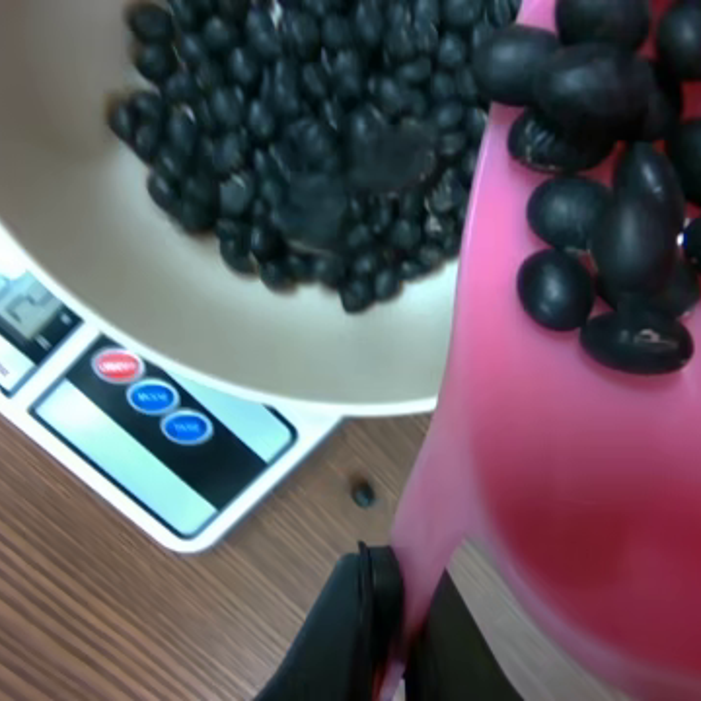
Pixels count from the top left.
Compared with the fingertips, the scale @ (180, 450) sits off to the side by 7.0 centimetres left.
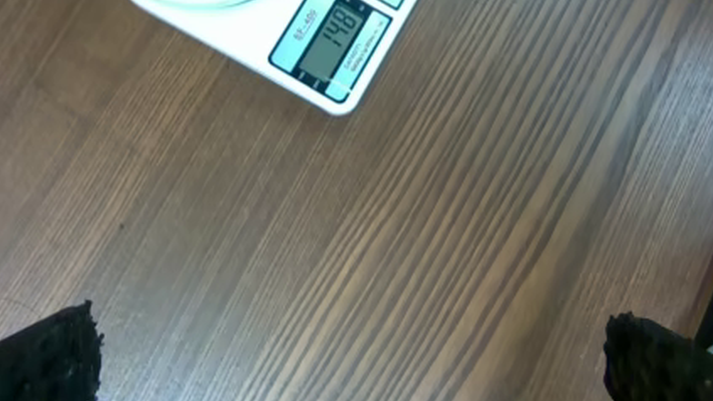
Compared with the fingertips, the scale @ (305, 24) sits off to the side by 3.8 centimetres left.
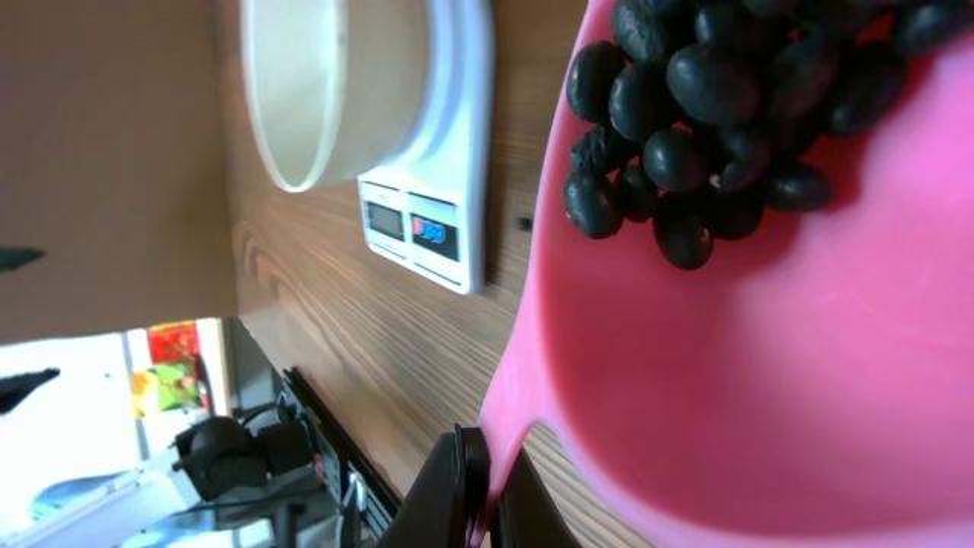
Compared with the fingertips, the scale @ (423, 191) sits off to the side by 4.1 centimetres left.
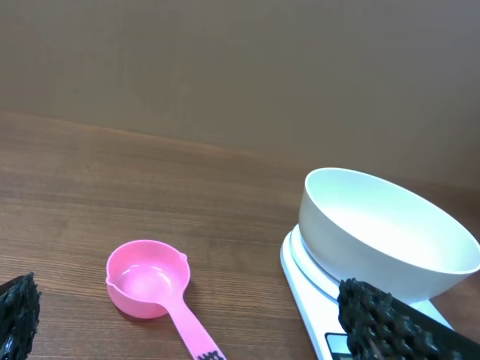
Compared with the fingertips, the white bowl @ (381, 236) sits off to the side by 21.9 centimetres right.
